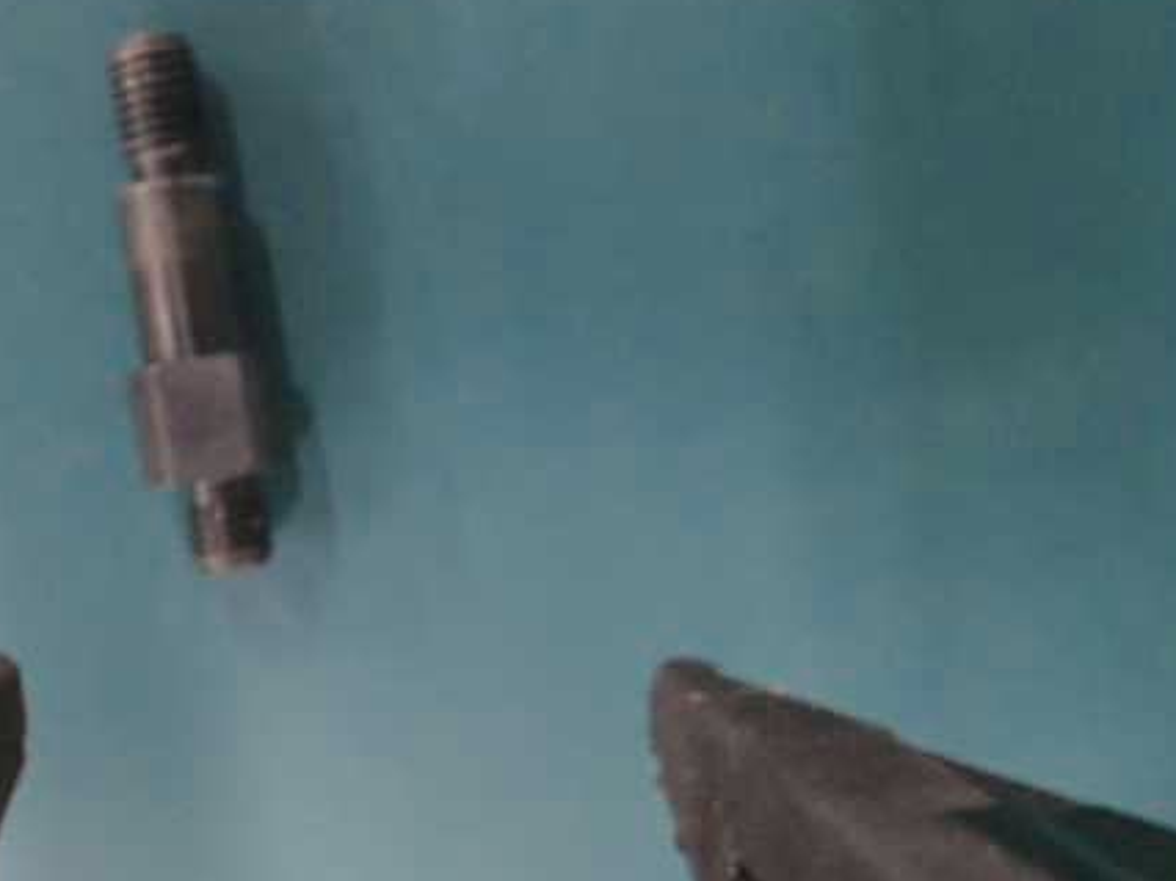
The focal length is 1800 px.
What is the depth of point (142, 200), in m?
0.219
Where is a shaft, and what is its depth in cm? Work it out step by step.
Position in the image: (194, 305)
Endpoints: (165, 34), (216, 573)
Size in the image = √((216 − 165)² + (573 − 34)²) = 541 px
Real size ≈ 6.6 cm
Distance from the camera = focal length × real size ÷ size in the image = 1800 × 6.6 ÷ 541 = 22.0 cm
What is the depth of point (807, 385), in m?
0.235
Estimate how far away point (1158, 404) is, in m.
0.236
